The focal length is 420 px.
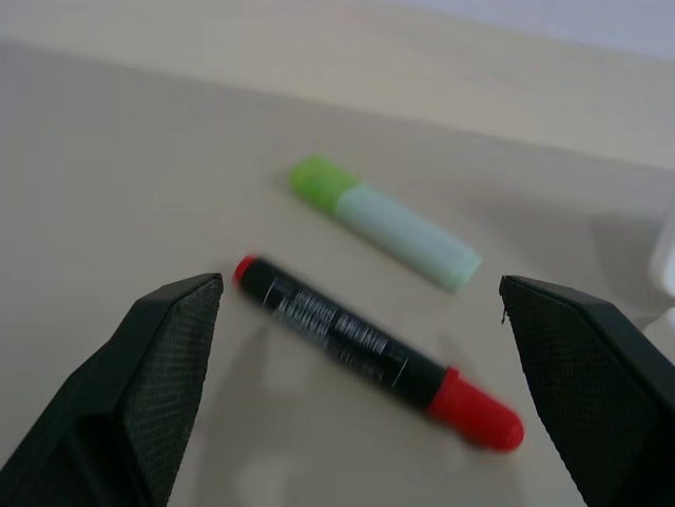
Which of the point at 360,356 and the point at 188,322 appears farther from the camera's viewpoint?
the point at 360,356

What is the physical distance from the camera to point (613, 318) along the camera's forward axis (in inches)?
2.79

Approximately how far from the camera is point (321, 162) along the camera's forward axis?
19.2cm

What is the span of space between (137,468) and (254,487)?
48 mm

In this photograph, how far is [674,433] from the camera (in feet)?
0.176

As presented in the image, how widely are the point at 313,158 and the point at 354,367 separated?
0.101m

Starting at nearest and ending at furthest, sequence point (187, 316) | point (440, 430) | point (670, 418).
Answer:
1. point (670, 418)
2. point (187, 316)
3. point (440, 430)

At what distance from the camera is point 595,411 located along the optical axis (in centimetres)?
6.7

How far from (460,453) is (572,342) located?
0.066m

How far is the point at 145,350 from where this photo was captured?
64 mm

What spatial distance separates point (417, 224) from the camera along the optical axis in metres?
0.174

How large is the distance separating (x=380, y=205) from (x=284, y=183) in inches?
1.81

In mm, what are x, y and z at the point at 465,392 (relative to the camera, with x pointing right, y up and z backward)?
(39, -42, -126)

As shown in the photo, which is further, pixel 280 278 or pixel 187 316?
pixel 280 278

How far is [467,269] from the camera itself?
16.5 centimetres

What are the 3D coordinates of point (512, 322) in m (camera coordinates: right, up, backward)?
(0.041, -0.016, -0.097)

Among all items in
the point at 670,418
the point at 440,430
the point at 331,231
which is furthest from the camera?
the point at 331,231

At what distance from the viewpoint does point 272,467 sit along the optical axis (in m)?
0.105

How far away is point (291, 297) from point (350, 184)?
6.8cm

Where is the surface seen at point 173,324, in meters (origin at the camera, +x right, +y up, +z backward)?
(-0.029, -0.012, -0.073)

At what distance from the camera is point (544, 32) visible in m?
0.429

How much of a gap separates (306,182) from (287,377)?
0.089 m

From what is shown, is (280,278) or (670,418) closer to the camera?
(670,418)
